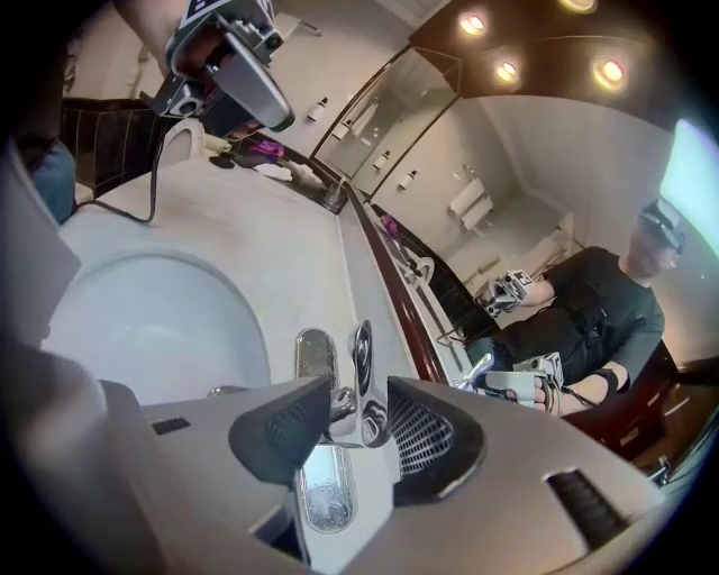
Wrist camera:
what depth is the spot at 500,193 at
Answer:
Roughly 49.2 in
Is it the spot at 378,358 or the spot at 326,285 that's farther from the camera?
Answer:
The spot at 326,285
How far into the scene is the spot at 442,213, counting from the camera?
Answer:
Roughly 54.9 in
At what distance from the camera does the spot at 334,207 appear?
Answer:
Roughly 30.3 in
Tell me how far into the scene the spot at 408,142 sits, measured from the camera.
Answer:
Roughly 38.9 in
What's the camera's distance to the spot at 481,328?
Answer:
Roughly 73.8 in
